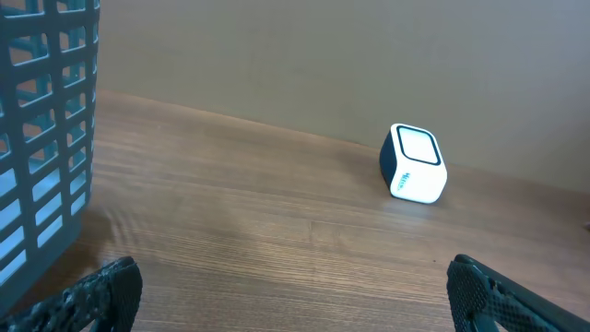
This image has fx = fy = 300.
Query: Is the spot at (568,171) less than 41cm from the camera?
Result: No.
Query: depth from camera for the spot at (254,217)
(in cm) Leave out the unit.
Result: 37.4
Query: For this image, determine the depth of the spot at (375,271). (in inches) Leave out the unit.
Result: 13.5
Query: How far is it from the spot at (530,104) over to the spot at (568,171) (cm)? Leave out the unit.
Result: 22.3
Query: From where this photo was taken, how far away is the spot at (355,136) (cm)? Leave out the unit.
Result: 64.3
